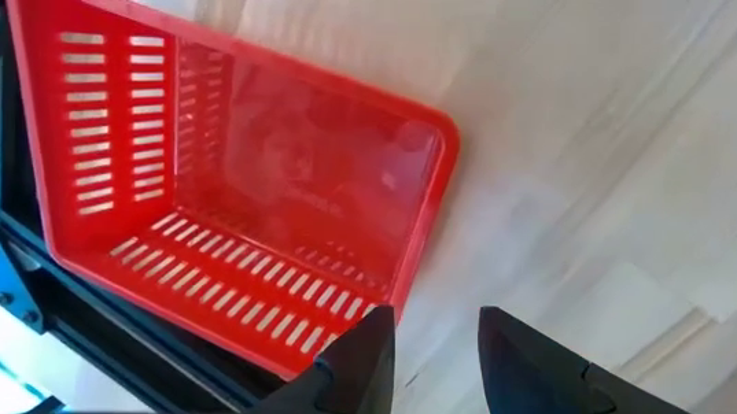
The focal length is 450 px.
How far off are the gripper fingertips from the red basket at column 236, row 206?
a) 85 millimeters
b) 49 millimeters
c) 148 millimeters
c)
